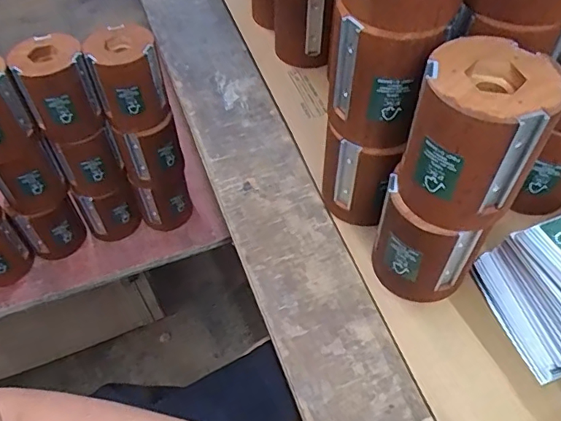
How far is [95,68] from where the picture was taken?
53.5 cm

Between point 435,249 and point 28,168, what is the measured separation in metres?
0.503

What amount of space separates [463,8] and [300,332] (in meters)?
0.272

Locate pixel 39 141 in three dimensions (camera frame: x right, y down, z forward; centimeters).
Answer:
(-29.3, -8.4, 59.8)

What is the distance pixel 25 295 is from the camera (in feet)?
2.284

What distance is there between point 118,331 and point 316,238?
780 mm

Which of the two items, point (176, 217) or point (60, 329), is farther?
point (60, 329)

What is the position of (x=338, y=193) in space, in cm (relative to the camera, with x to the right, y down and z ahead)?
(5.2, -1.5, 44.9)

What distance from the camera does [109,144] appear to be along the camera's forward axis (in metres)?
0.620

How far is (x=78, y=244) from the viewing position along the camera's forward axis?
73.1 centimetres

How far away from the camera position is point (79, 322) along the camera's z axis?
1037 millimetres

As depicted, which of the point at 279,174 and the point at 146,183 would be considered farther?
the point at 146,183

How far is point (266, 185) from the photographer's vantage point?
1.677 ft

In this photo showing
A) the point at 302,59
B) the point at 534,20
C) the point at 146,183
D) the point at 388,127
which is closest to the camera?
the point at 534,20

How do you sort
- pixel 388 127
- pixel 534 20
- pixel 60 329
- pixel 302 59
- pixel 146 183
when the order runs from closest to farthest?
pixel 534 20 → pixel 388 127 → pixel 302 59 → pixel 146 183 → pixel 60 329

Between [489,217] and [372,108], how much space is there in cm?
11.0

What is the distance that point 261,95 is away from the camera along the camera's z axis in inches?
23.62

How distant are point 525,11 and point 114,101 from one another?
436 mm

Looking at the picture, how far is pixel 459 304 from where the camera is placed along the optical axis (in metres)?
0.422

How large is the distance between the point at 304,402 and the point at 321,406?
0.53 inches

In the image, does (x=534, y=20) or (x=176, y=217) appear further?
(x=176, y=217)

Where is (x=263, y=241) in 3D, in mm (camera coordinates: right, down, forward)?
(-16, 29, 469)

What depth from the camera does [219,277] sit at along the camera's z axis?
3.722 feet
